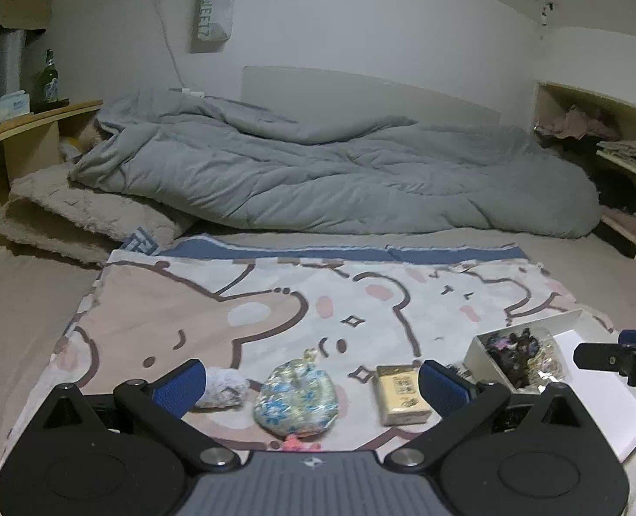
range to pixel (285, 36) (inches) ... 39
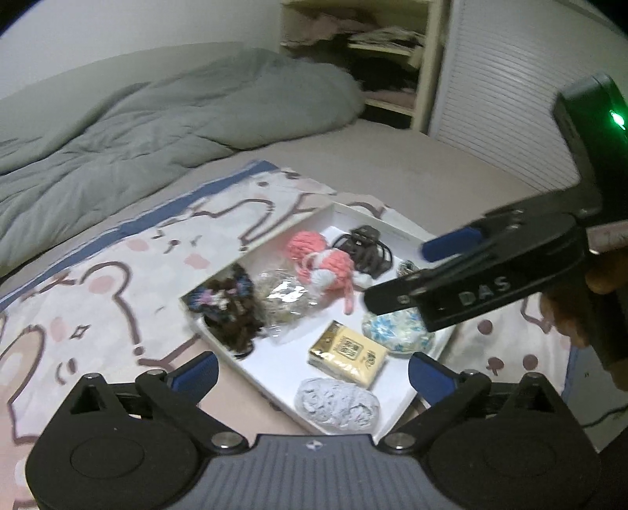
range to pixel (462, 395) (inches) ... 3
